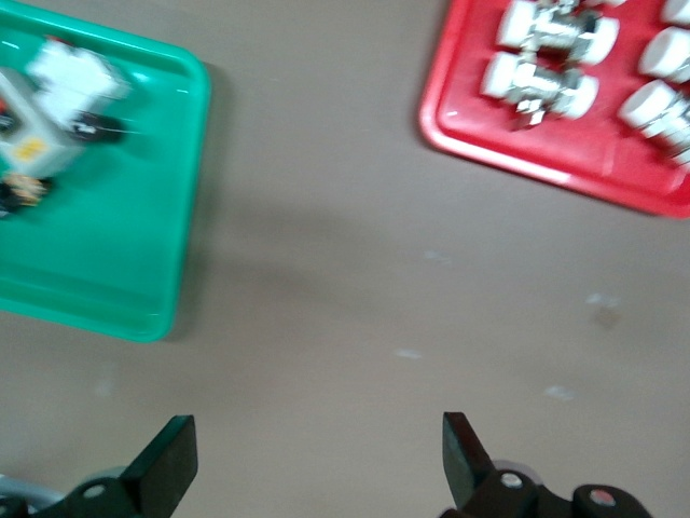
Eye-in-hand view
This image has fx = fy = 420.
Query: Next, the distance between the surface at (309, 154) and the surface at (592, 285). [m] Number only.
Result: 0.371
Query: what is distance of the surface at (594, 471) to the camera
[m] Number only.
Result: 0.564
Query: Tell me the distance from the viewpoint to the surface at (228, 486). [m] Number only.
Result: 0.580
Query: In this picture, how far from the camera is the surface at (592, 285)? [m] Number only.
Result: 0.501
